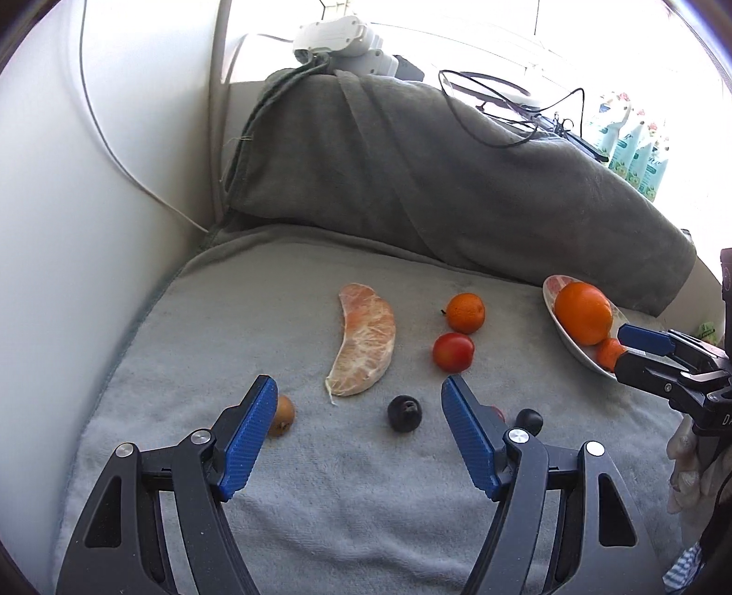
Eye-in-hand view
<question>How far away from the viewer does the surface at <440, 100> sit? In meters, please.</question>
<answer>0.21 meters.</answer>
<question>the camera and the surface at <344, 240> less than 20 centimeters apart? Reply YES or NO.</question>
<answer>NO.</answer>
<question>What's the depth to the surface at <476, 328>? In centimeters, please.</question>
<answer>24 centimeters.</answer>
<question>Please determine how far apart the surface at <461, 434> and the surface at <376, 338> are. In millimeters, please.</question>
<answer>117 millimeters.</answer>
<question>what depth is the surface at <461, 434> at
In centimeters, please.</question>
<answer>9 centimeters.</answer>
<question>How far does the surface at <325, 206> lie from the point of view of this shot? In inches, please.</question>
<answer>12 inches.</answer>
